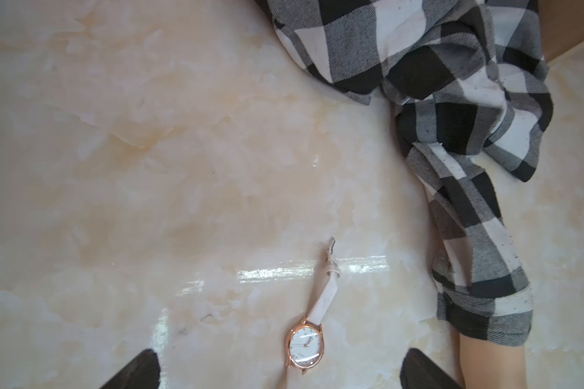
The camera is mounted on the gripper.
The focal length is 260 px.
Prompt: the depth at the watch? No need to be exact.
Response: It's about 200 mm away.

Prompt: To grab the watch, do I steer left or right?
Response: Right, judging by the image.

